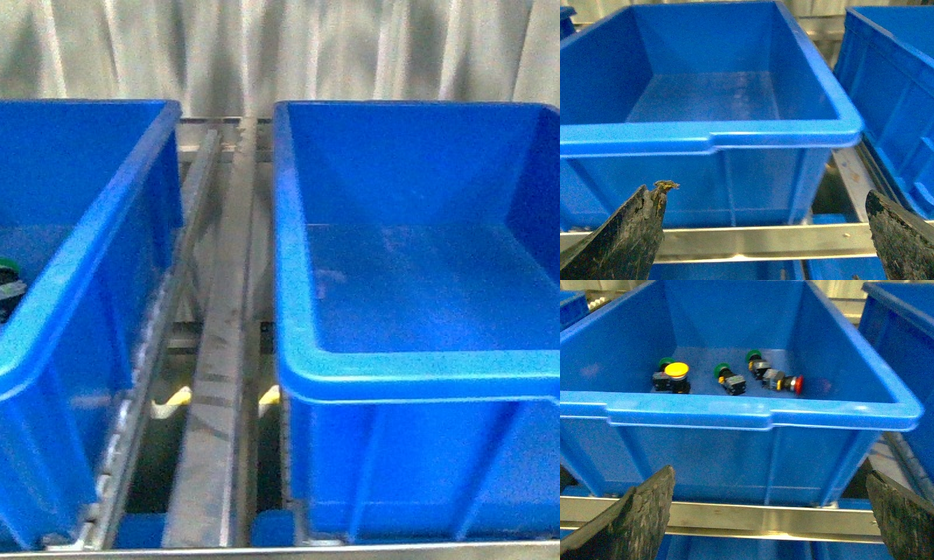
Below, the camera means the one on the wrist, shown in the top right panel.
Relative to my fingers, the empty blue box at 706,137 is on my left.
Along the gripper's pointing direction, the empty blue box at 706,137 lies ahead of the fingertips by 6.3 cm.
